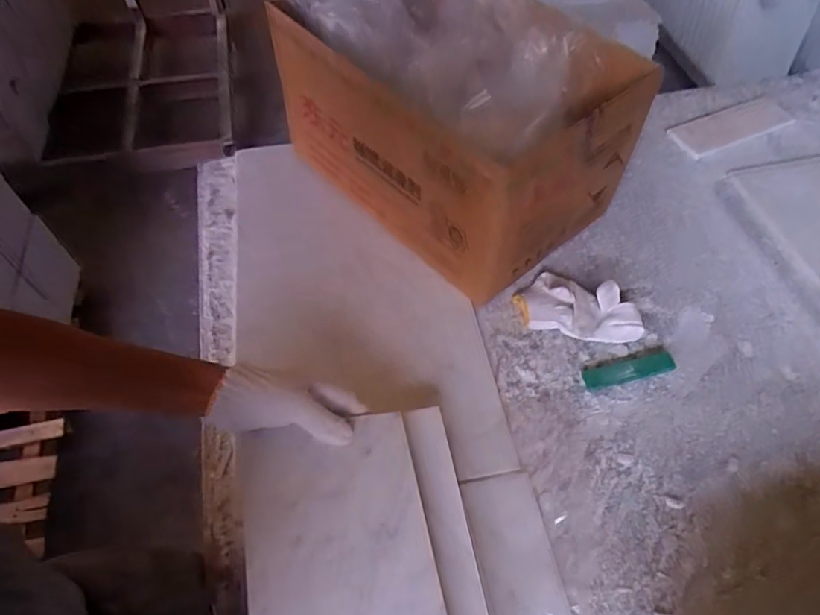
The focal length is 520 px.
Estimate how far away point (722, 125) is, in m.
0.907
